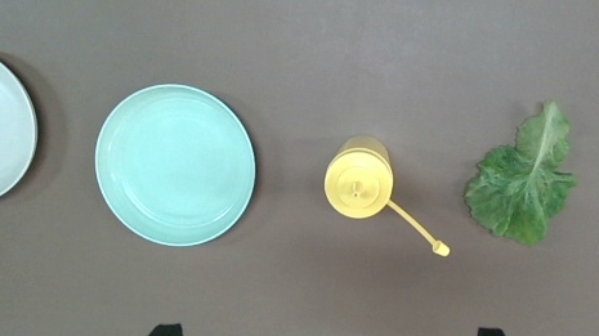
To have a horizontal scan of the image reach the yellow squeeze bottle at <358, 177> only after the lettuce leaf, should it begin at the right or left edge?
right
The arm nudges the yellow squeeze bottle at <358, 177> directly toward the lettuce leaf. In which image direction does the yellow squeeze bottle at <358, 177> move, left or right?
right
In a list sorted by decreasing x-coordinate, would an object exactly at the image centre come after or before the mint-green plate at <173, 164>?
before
